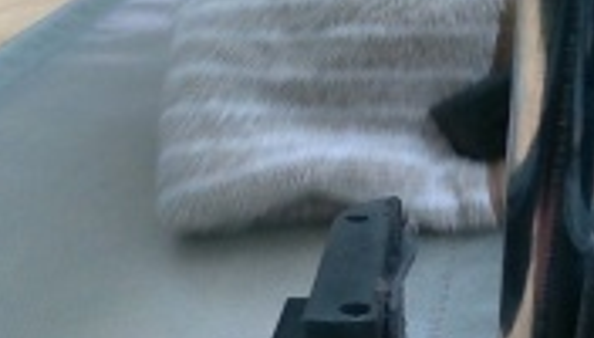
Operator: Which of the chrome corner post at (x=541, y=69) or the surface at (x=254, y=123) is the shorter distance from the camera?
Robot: chrome corner post at (x=541, y=69)
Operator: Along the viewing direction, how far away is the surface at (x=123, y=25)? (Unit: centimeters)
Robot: 43.4
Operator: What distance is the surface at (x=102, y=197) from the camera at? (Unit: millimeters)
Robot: 286
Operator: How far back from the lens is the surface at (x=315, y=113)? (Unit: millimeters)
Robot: 253
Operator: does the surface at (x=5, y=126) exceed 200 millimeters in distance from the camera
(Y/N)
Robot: Y
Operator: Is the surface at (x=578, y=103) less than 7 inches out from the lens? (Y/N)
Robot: Y
